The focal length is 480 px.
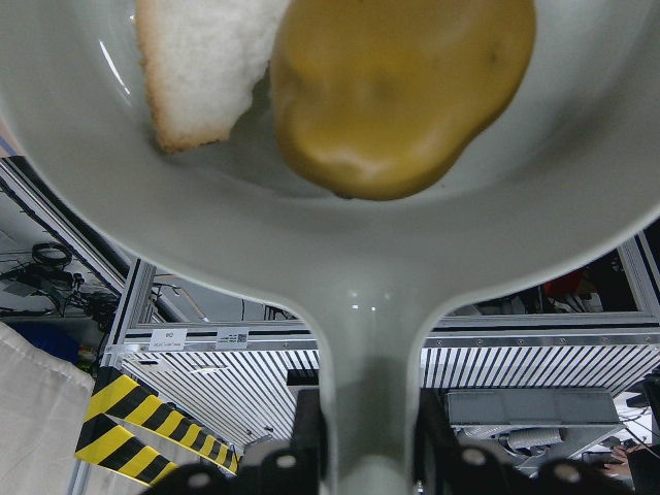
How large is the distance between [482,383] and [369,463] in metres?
1.082

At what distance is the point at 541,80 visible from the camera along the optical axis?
17.5 cm

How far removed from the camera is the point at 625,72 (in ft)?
0.550

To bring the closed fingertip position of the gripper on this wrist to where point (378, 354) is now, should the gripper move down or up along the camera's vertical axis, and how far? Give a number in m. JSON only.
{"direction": "up", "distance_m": 0.026}

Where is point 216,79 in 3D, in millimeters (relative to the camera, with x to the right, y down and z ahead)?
(-40, -58, 166)

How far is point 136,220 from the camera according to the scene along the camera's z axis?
0.148 meters

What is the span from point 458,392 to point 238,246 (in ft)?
3.658

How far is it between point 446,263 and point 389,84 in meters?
0.065

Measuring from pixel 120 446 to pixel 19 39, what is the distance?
108.3cm

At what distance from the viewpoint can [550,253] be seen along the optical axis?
149mm

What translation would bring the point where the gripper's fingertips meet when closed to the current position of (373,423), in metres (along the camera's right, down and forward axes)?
(0.000, -0.009, -0.028)

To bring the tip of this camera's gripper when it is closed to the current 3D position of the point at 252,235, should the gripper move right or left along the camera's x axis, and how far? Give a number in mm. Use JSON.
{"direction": "left", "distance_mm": 40}

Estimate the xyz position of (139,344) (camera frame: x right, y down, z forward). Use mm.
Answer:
(-418, 212, 1041)

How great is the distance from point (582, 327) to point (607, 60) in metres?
0.900

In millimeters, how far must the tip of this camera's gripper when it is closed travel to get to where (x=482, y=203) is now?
89

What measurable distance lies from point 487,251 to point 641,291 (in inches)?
39.53

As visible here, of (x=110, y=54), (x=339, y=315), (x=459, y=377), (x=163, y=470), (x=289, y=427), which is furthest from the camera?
(x=289, y=427)

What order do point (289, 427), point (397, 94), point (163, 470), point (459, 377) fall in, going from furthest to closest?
point (289, 427) → point (163, 470) → point (459, 377) → point (397, 94)

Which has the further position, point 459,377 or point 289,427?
point 289,427

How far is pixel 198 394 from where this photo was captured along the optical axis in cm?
126.8

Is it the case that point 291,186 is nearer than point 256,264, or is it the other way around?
point 256,264

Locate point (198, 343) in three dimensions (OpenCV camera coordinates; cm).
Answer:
(-28.5, 20.5, 102.2)

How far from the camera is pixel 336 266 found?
0.163m

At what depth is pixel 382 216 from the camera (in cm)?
18.5

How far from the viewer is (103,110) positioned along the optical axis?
0.165 m

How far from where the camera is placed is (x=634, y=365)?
101.1cm

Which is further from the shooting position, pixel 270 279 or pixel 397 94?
pixel 270 279
